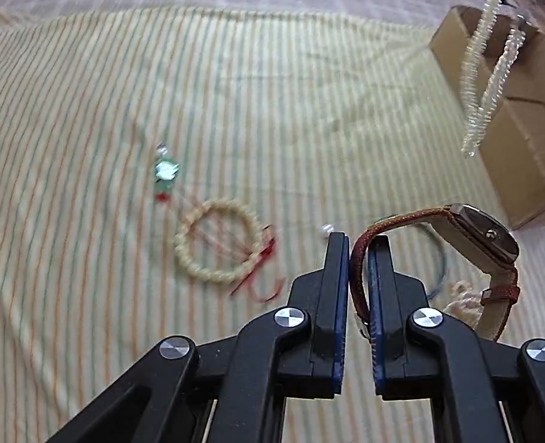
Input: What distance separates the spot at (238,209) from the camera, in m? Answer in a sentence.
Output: From where the picture was taken, the spot at (238,209) is about 0.257m away.
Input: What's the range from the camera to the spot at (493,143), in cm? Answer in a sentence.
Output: Seen from the camera, the spot at (493,143) lies at a depth of 28.8cm.
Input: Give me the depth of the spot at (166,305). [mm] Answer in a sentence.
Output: The spot at (166,305) appears at a camera distance of 226mm.
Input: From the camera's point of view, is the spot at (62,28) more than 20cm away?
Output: yes
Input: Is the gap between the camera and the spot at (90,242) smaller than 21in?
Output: yes
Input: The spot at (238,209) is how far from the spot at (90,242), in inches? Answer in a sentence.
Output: The distance from the spot at (90,242) to the spot at (238,209) is 4.3in.
